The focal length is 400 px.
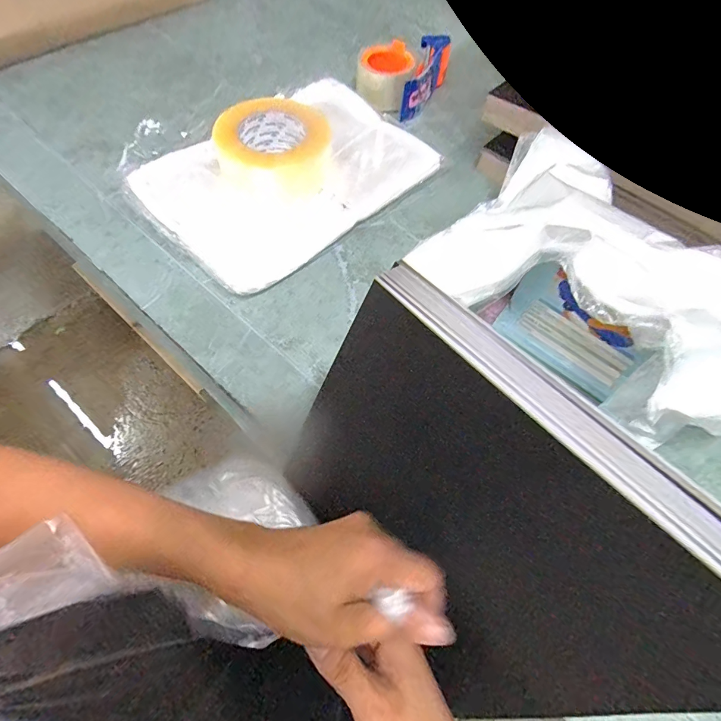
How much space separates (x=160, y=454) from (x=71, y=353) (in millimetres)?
584

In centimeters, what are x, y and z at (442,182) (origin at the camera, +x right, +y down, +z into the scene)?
(11.1, -24.0, 53.7)

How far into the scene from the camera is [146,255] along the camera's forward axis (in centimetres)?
45.6

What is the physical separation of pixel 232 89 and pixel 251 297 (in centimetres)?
41.8

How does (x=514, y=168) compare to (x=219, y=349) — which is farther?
(x=514, y=168)

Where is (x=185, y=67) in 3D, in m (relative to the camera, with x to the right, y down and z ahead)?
(-0.288, -0.481, 0.655)

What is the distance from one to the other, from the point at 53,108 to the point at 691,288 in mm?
836

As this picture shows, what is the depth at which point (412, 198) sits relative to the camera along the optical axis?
1.718 ft

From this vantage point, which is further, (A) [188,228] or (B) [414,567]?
(A) [188,228]

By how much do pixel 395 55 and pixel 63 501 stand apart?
71.4 cm

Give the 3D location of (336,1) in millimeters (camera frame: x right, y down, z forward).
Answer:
(-50, -751, 834)

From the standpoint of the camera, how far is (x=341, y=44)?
28.64 inches

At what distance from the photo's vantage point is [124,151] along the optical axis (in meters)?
0.511

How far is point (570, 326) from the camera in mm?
407

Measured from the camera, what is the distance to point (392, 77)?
60.1cm

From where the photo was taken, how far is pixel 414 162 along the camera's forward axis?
540 mm

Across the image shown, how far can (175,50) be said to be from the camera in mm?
677

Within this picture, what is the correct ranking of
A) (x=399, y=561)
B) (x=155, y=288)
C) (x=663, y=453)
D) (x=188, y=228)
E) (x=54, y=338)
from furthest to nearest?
1. (x=54, y=338)
2. (x=188, y=228)
3. (x=155, y=288)
4. (x=663, y=453)
5. (x=399, y=561)

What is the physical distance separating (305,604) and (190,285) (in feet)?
1.151

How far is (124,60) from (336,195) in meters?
0.485

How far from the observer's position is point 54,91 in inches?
24.01

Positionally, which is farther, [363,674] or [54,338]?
[54,338]

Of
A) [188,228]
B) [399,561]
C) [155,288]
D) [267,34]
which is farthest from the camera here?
[267,34]
